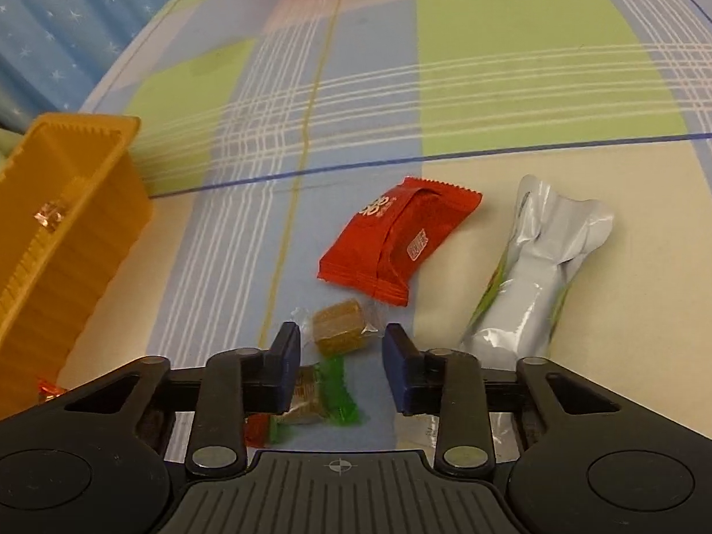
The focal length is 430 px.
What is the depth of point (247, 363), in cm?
9.4
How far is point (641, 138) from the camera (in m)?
0.173
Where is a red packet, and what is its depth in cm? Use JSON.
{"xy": [386, 241], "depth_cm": 17.2}
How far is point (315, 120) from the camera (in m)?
0.266
